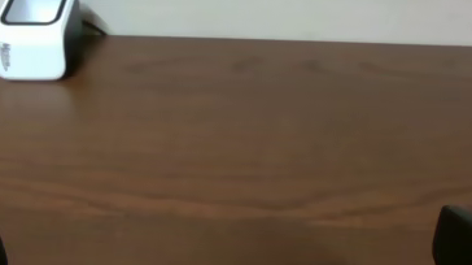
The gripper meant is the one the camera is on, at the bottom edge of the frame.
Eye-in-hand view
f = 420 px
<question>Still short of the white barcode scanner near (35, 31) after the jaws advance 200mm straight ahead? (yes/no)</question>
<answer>Yes</answer>
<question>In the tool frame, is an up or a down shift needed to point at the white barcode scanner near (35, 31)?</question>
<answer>Down</answer>
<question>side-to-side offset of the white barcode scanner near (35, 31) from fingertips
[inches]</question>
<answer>Left 7.8in</answer>
